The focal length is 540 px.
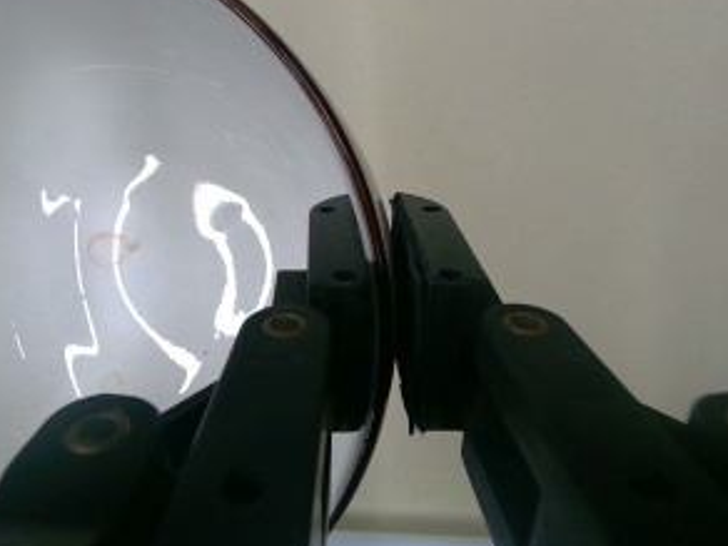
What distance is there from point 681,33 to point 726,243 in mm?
98

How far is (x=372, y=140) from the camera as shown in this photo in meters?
0.280

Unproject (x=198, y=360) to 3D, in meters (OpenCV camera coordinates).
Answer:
(-0.050, 0.026, 0.161)

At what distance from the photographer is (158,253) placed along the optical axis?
0.517 feet

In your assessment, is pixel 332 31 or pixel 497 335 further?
pixel 332 31

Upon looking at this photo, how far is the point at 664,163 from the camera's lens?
256 millimetres

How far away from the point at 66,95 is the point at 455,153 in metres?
0.183

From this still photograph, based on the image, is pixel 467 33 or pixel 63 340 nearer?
pixel 63 340

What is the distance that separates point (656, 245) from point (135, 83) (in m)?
0.235

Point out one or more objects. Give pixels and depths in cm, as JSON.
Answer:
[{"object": "bowl", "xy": [95, 253], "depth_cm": 16.2}]

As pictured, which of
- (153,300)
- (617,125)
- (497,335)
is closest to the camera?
(497,335)

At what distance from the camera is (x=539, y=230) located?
0.269 m

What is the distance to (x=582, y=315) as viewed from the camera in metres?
0.269

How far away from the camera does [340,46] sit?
27.7cm

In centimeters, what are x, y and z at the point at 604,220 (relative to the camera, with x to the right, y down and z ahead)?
(11.5, -2.5, 26.3)

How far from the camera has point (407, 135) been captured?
0.907ft

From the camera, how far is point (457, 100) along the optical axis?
270 mm

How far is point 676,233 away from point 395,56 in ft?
0.523
